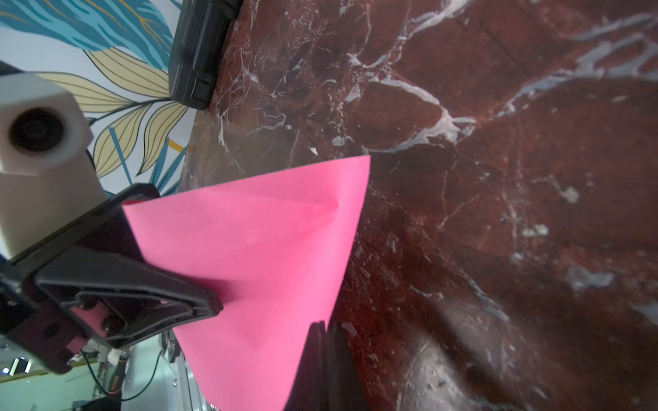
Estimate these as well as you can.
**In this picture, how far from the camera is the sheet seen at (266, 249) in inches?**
4.9 inches.

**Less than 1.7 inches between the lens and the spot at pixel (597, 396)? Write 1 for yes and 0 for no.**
0

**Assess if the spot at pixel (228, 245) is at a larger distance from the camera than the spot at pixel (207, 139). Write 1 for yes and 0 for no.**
0

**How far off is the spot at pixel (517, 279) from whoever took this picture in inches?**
3.4 inches.

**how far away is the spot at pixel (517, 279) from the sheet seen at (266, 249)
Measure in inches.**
4.3 inches.

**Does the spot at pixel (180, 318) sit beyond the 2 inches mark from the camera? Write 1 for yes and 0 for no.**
1

